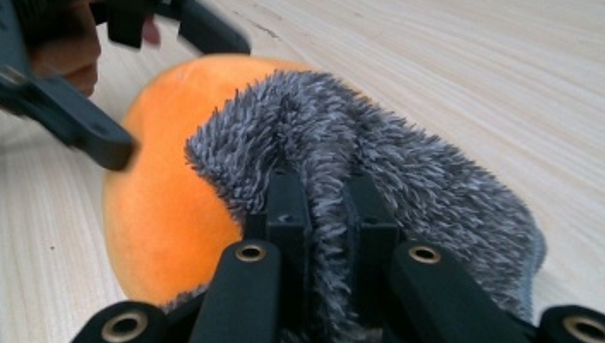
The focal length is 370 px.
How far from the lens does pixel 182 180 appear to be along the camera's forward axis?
109mm

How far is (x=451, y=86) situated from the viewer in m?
0.274

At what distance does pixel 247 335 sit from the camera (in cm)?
5.0

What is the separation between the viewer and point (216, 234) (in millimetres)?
108

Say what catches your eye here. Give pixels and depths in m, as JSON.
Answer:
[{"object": "grey cloth", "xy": [396, 167], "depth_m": 0.100}, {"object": "ball", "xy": [165, 210], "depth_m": 0.108}]

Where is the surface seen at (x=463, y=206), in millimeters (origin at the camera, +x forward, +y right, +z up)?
(99, 41, -9)

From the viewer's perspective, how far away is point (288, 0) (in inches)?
16.27

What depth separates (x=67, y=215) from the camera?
0.743 ft

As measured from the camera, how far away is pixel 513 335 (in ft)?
0.168

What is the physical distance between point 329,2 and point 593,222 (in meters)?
0.313

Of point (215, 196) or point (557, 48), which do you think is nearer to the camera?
point (215, 196)

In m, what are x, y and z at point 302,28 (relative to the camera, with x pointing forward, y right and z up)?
(0.363, -0.001, 0.140)

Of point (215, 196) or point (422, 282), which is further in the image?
point (215, 196)

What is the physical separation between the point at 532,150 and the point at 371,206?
0.619 feet

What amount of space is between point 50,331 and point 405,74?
0.278 m

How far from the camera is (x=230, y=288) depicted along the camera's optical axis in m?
0.060

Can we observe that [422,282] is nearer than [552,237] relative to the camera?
Yes
